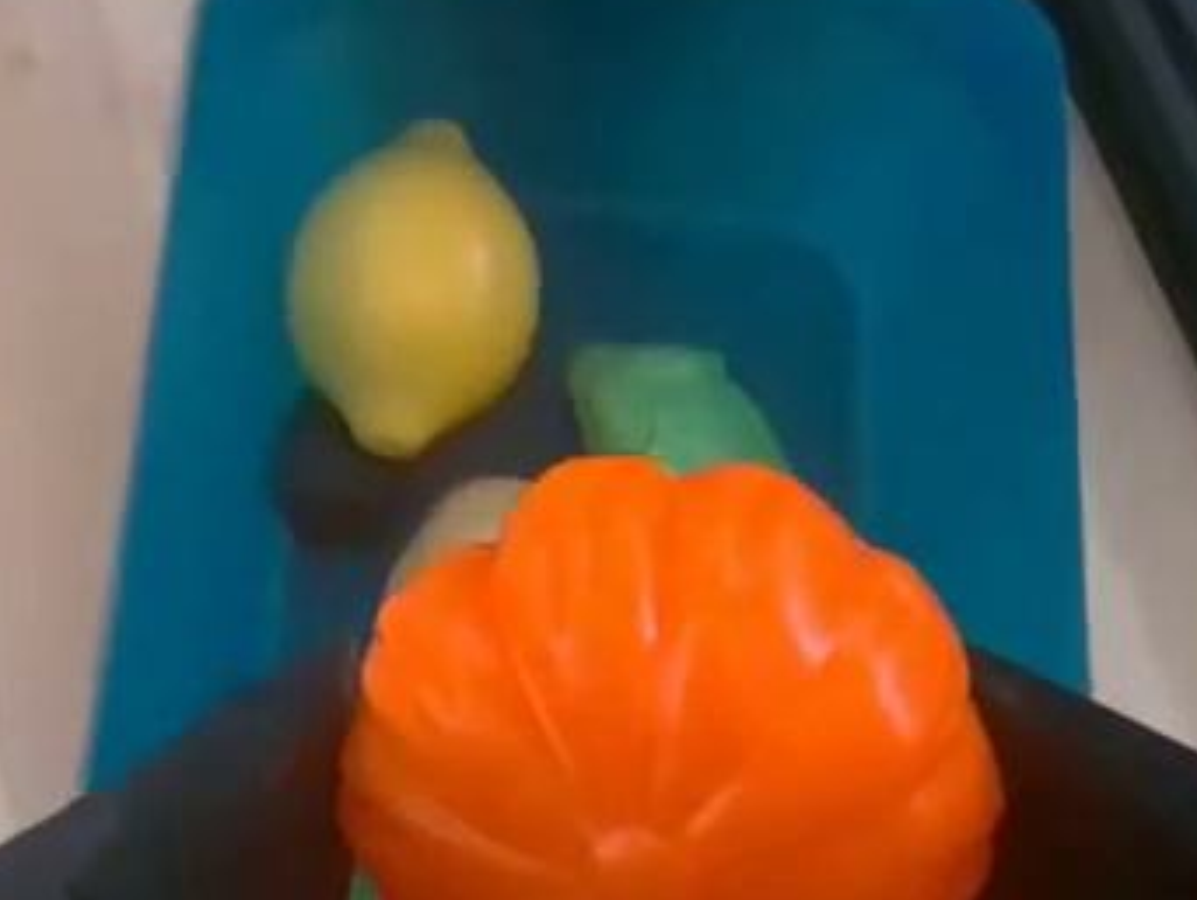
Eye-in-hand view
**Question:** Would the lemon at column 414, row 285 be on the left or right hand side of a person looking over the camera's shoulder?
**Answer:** left

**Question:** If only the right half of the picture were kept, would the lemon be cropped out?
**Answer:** yes

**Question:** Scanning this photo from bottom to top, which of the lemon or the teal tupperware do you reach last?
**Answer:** the teal tupperware

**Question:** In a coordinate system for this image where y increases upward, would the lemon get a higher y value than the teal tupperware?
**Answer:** no

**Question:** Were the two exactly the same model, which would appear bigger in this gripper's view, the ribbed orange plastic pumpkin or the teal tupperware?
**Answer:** the ribbed orange plastic pumpkin

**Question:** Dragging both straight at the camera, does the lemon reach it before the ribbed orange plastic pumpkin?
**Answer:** no

